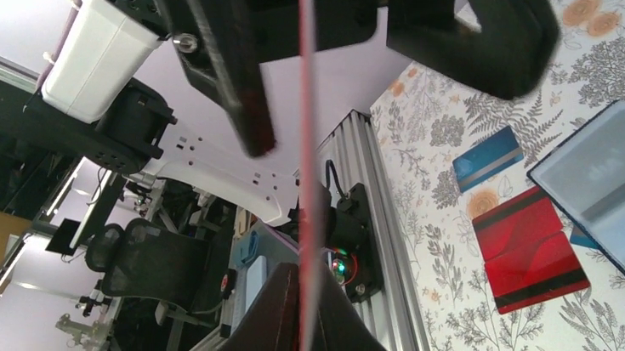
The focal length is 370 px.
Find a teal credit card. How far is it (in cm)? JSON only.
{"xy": [497, 153], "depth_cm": 43.3}
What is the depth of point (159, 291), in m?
2.040
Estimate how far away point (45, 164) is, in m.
4.077
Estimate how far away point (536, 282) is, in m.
0.335
